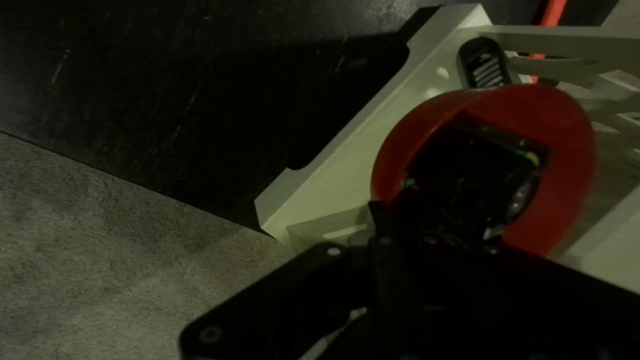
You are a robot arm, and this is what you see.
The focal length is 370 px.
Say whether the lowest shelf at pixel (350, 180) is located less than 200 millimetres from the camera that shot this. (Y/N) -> N
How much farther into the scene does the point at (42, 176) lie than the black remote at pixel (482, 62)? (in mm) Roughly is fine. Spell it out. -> four hundred twenty-four millimetres
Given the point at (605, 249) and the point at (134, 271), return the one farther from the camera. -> the point at (134, 271)
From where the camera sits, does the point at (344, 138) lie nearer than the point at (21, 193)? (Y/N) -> Y
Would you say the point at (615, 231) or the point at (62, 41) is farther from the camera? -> the point at (62, 41)
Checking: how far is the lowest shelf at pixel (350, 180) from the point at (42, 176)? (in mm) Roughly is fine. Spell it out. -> eight hundred nine millimetres
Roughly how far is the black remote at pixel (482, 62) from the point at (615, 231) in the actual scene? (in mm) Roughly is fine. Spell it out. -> three hundred six millimetres
